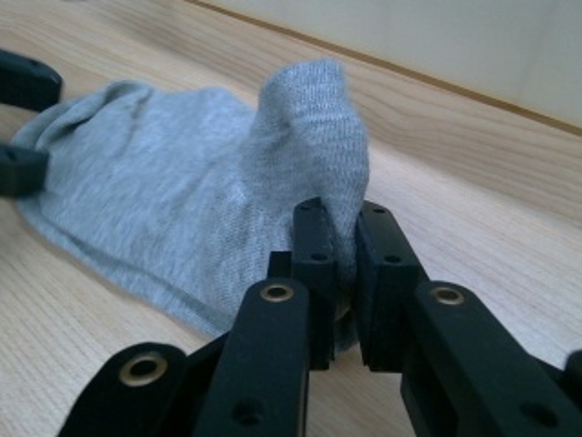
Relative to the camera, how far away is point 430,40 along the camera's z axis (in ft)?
0.494

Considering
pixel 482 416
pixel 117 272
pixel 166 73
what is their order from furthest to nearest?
1. pixel 166 73
2. pixel 117 272
3. pixel 482 416

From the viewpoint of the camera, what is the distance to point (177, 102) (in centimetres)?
17.7

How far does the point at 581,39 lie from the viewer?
4.57 inches

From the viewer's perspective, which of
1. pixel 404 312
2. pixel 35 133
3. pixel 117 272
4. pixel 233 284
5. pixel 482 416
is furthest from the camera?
pixel 35 133

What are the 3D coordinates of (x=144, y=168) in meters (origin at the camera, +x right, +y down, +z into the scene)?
(-0.055, -0.019, 0.152)

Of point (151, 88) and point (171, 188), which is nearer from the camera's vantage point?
point (171, 188)

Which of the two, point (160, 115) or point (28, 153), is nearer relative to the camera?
point (28, 153)

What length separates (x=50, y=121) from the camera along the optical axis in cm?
17.3

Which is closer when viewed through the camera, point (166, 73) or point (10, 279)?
point (10, 279)

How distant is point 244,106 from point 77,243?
0.280ft

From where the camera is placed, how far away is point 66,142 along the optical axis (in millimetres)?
171

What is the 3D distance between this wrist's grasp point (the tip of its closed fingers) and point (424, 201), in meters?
0.045

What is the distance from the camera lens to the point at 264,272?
0.338 feet

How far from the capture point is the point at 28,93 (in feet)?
0.580

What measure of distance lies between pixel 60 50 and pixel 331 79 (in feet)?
0.681

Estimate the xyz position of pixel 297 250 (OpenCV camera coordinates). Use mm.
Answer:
(1, 6, 78)

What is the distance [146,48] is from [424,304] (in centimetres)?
21.3

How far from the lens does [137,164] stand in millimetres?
155

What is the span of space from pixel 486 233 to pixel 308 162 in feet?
0.232

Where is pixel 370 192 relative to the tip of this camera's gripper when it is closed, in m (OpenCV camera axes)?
(0.016, -0.016, 0.032)

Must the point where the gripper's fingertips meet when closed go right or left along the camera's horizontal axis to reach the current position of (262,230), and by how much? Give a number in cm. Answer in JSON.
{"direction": "left", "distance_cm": 2.1}

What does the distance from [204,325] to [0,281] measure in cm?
9.2

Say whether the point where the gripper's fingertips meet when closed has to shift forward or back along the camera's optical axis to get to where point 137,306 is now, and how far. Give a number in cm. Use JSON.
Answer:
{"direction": "forward", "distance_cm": 1.8}

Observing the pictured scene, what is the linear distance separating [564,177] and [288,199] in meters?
0.101

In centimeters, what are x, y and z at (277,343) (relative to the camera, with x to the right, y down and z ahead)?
(-0.2, 1.8, 5.7)

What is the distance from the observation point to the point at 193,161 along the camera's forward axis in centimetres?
14.9
